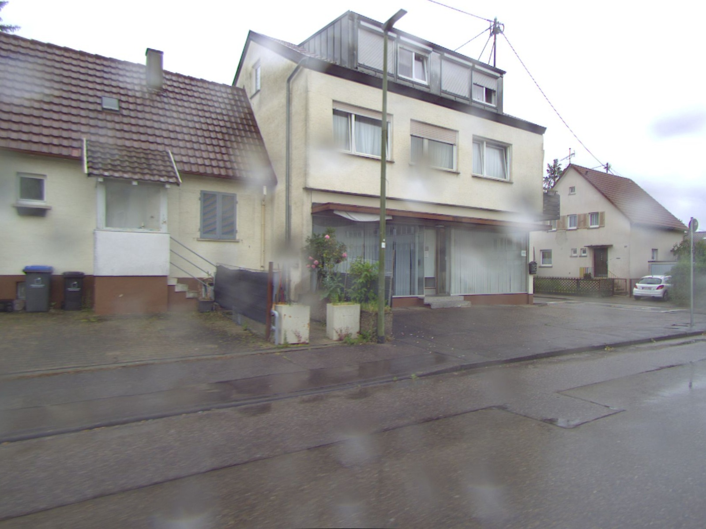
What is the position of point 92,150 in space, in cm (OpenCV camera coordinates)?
(-639, -269, 1061)

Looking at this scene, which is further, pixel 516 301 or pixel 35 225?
pixel 516 301

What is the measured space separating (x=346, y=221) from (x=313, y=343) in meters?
5.54

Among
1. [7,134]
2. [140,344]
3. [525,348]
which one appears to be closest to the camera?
[140,344]

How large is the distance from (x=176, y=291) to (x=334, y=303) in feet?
15.8

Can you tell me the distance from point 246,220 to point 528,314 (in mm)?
9004

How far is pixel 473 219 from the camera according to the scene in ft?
47.3

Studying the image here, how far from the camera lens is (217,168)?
12.6 meters

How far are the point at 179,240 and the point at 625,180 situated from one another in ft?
131

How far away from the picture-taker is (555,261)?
118 feet

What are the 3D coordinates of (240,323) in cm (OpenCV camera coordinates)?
(-243, 123, 931)

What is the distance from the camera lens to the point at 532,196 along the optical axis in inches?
674

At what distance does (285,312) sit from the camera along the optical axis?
821 cm

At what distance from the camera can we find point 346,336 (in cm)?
870

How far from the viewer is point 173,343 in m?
7.62

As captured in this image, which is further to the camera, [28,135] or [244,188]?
[244,188]

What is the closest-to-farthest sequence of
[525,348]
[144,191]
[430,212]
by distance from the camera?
1. [525,348]
2. [144,191]
3. [430,212]

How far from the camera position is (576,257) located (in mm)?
34471

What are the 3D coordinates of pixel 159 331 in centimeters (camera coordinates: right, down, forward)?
(-379, 126, 846)

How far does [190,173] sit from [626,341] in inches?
470

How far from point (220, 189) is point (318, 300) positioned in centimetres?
486

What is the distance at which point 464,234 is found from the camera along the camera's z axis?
15.9 metres

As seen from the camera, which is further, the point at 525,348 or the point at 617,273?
the point at 617,273
